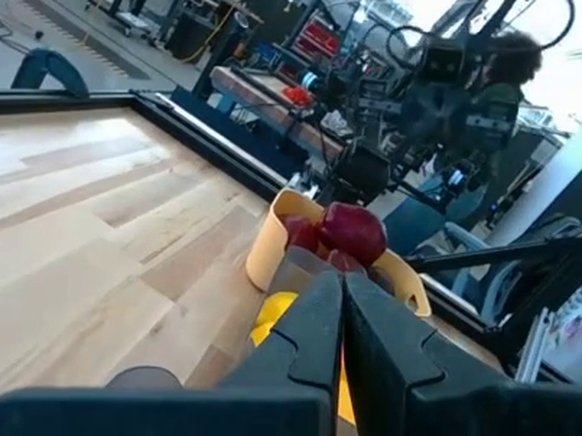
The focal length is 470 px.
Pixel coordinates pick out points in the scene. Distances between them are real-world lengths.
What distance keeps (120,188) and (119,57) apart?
14.273 ft

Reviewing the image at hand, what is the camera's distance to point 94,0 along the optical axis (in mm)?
5477

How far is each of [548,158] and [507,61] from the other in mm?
4669

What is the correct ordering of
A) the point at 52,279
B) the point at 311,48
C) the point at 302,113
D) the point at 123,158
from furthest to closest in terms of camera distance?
the point at 311,48, the point at 302,113, the point at 123,158, the point at 52,279

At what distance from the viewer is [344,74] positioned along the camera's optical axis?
5.746 ft

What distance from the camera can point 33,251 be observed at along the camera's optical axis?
0.354 m

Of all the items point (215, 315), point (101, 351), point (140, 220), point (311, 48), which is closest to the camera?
point (101, 351)

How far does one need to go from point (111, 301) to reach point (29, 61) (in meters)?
0.432

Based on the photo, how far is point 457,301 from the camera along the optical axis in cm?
82.8

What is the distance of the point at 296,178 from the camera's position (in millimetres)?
885

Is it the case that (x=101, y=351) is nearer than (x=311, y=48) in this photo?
Yes

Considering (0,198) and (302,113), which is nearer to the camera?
(0,198)

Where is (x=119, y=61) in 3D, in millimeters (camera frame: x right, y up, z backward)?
(-1553, 1417, -4241)

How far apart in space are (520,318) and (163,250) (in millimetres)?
583

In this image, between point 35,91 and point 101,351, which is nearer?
point 101,351

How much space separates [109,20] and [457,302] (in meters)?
5.567

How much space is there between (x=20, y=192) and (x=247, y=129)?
1396 mm

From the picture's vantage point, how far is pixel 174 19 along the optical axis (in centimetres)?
518.6

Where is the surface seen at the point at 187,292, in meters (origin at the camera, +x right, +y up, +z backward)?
(-0.093, -0.066, -0.421)

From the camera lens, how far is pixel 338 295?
0.299 feet

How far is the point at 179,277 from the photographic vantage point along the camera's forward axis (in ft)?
1.428

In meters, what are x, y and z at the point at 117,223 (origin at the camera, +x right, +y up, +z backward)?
(-0.167, -0.005, -0.454)

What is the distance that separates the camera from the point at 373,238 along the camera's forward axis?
0.538 metres
